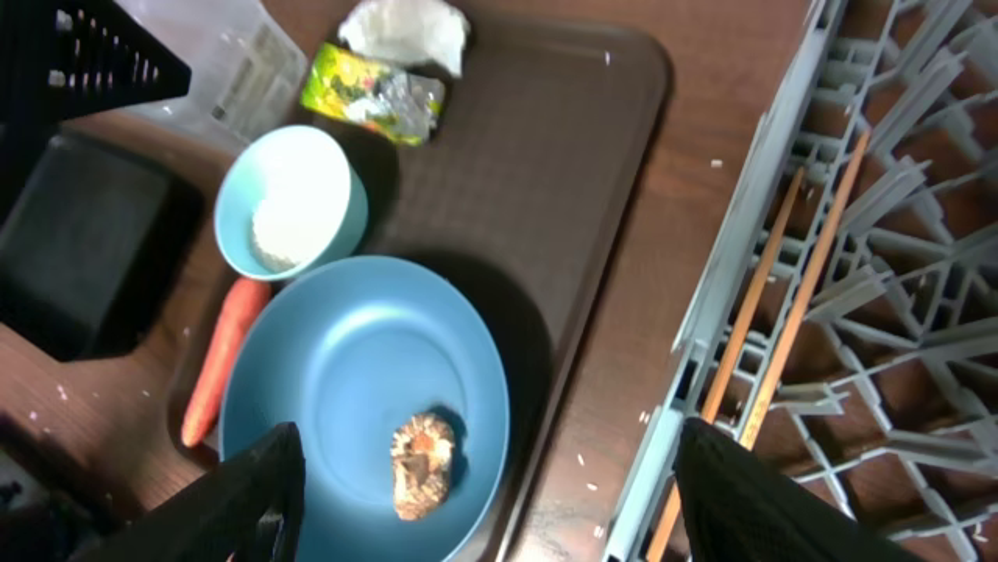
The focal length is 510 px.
**Question:** Which direction, right or left, do you sweep the tissue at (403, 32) to get it farther from the gripper, as the camera sees it?
A) left B) right
**Answer:** A

**Question:** Between the light-blue cup and the image centre, which has the smaller pixel x-coordinate, the object or the centre?
A) the centre B) the object
**Answer:** B

**Question:** If the robot grabbed at the view's centre and missed the light-blue cup, on which side of the light-blue cup did that attempt land, left or right?
A) left B) right
**Answer:** B

